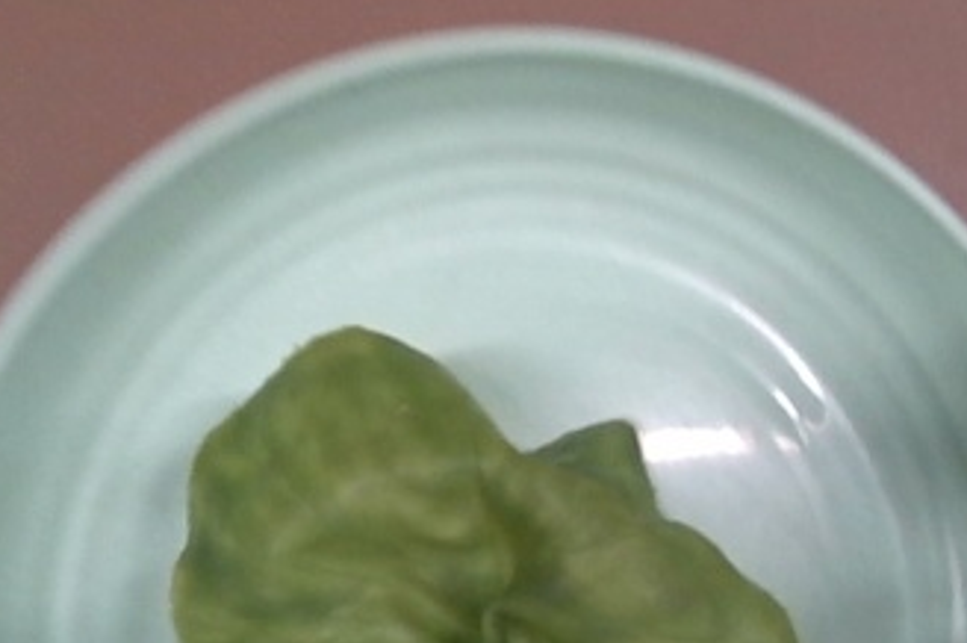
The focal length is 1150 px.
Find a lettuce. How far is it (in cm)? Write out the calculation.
Location: (482, 579)
Edges: (187, 530), (797, 639)
Size in the image = √((797 - 187)² + (639 - 530)²) = 620 px
Actual size ≈ 9.0 cm
Depth = focal length × actual size / size in the image = 1150 × 9.0 / 620 = 16.7 cm
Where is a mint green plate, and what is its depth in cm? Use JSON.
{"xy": [788, 296], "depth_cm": 20.7}
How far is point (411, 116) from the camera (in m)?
0.194
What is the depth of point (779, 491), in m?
0.203
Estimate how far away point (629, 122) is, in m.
0.200
